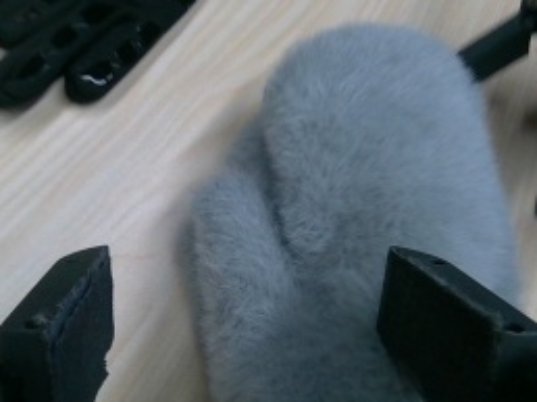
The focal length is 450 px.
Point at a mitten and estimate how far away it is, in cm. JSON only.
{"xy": [361, 240], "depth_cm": 13.8}
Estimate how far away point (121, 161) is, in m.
0.194
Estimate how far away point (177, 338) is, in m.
0.164
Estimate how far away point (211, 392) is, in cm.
15.7
